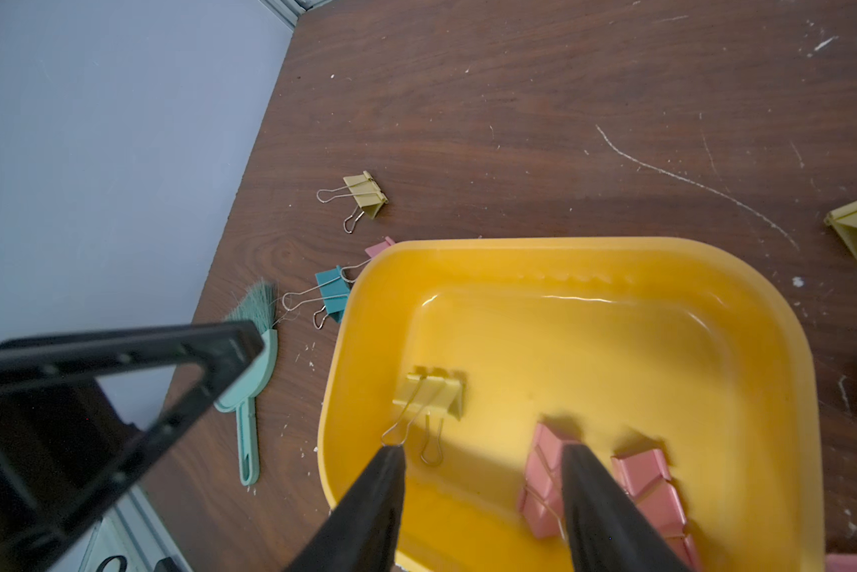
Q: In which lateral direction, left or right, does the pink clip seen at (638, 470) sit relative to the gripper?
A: For the pink clip seen at (638, 470), it's right.
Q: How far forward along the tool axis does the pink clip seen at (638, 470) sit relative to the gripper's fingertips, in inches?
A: The pink clip seen at (638, 470) is 2.2 inches ahead.
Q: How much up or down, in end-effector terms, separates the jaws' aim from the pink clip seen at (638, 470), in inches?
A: Estimate: 3.1 inches down.
